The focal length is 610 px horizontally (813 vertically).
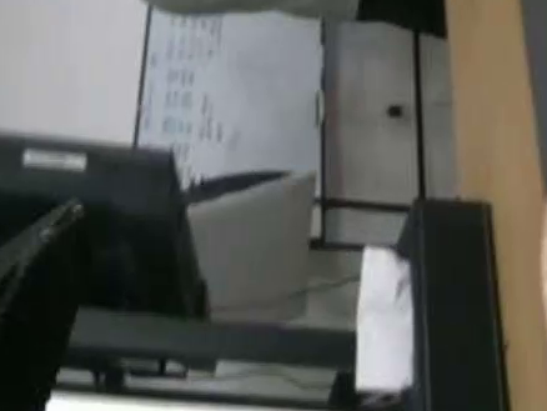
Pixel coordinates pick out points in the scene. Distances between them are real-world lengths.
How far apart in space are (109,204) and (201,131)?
2.502 meters

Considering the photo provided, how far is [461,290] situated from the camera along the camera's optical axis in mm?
686

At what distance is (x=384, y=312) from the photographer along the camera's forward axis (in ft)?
2.426

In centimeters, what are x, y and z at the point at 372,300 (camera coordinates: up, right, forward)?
(-8.6, 12.3, 74.8)

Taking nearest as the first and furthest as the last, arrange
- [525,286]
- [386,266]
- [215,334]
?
[525,286] → [386,266] → [215,334]

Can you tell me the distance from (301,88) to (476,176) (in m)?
2.670

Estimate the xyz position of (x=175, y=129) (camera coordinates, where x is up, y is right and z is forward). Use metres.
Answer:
(0.315, -0.531, 3.314)

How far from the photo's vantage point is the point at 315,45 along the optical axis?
3.537 m

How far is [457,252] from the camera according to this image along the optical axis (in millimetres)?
698

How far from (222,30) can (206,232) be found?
6.304 ft

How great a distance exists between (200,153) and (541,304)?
280.8 centimetres

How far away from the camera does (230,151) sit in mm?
3328

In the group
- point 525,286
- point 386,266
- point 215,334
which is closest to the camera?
point 525,286

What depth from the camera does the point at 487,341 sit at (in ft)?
2.209

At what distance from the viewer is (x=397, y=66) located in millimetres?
3650

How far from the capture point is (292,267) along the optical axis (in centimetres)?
214.9

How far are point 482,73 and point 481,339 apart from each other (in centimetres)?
27.2

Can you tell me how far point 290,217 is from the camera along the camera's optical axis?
6.637 ft

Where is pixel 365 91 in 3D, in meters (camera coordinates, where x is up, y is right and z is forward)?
(0.510, 0.553, 3.578)

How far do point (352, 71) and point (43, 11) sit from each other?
179.3 cm

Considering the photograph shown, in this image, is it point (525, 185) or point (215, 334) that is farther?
point (215, 334)

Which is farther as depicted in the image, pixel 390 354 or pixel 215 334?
pixel 215 334
